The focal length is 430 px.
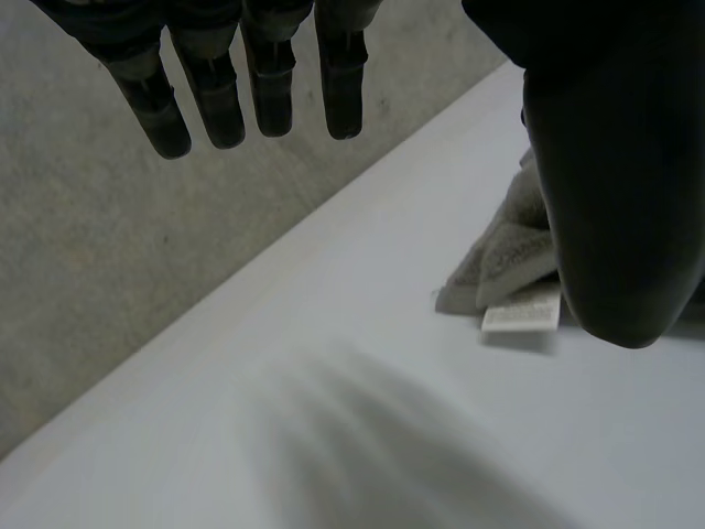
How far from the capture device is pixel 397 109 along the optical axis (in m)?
0.764

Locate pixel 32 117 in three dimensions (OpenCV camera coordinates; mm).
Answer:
(-382, -179, 509)

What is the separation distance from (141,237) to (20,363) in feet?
0.695

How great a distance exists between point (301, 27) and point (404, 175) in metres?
0.280

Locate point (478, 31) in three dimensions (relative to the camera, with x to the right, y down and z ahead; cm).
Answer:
(24.3, -46.0, 83.3)

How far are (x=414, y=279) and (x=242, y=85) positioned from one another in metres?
0.403

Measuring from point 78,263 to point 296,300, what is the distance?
0.298m

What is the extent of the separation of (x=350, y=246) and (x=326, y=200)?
7.66 inches

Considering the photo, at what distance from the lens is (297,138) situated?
2.228 ft

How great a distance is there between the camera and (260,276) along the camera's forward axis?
0.601 metres

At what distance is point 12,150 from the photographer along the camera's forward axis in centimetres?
50.4

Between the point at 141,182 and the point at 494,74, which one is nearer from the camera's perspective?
the point at 141,182

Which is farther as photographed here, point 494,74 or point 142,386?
point 494,74

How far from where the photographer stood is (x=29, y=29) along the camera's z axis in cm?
49.7

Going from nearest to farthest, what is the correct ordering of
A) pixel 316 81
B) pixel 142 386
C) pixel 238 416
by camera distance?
pixel 238 416 → pixel 142 386 → pixel 316 81

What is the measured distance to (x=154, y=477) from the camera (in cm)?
37.5

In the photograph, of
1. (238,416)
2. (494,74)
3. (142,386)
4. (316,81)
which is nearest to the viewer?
(238,416)

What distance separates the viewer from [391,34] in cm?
73.8

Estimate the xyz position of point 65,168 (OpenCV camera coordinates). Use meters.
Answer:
(-0.358, -0.124, 0.532)

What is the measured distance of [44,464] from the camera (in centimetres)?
47.9

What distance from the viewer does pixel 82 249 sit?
1.814ft

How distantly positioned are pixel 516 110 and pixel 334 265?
384mm

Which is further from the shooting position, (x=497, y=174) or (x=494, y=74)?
(x=494, y=74)
